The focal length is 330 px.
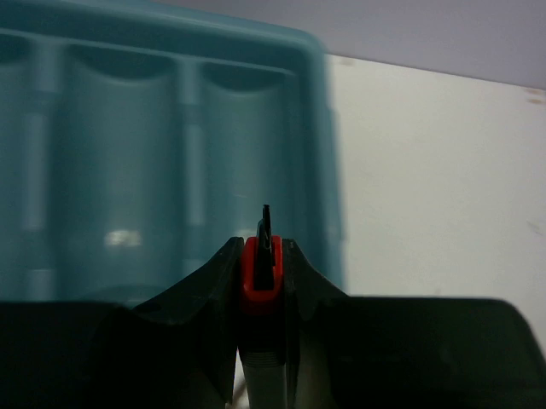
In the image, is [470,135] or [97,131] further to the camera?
[470,135]

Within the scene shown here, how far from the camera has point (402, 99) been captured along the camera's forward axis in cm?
46.4

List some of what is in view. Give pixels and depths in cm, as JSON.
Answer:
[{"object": "tray", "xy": [120, 170], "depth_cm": 32.0}, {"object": "knife", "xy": [260, 267], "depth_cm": 12.0}]

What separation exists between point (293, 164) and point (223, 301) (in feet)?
0.974

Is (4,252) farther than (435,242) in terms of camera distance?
No

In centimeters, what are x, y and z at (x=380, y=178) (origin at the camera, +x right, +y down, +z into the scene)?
(13.9, -4.0, 43.9)

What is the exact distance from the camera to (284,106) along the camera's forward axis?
376mm

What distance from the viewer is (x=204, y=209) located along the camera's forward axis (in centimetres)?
33.1

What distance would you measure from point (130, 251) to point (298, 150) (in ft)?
0.671

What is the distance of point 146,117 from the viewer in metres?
0.334

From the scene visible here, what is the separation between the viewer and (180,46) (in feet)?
0.994

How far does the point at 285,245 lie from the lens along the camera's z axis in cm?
13.1

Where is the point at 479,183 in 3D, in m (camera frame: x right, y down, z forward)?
(0.304, -0.038, 0.493)

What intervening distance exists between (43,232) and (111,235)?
0.058 meters

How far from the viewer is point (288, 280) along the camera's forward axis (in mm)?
95

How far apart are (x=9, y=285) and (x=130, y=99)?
19.9 cm

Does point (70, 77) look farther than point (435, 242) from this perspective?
No

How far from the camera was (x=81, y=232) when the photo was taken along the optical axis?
0.299 meters
